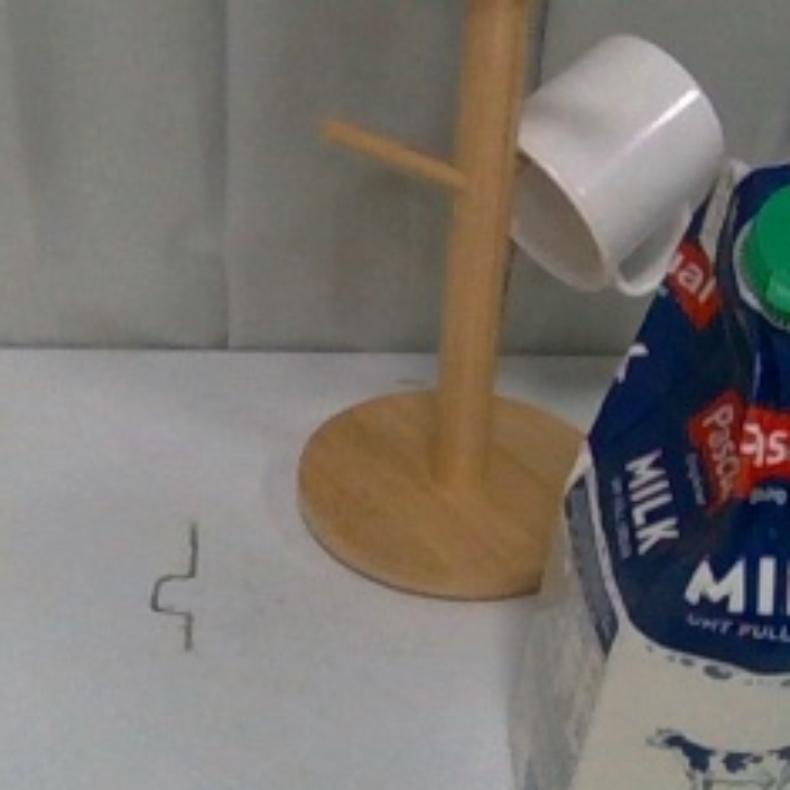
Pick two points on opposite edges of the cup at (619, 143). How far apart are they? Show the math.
Physical span ≈ 8.7 cm
Edge pixels: (550, 270), (668, 55)
Apparent span = √((668 - 550)² + (270 - 55)²) = 245 px
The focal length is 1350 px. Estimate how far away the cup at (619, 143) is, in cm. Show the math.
Distance = focal length × physical span / apparent span = 1350 × 8.7 / 245 = 47.9 cm
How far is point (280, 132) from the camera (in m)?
0.539
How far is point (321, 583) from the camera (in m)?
0.494
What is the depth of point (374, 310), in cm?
60.9
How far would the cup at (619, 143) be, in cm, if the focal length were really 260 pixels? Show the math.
Distance = focal length × physical span / apparent span = 260 × 8.7 / 245 = 9.2 cm
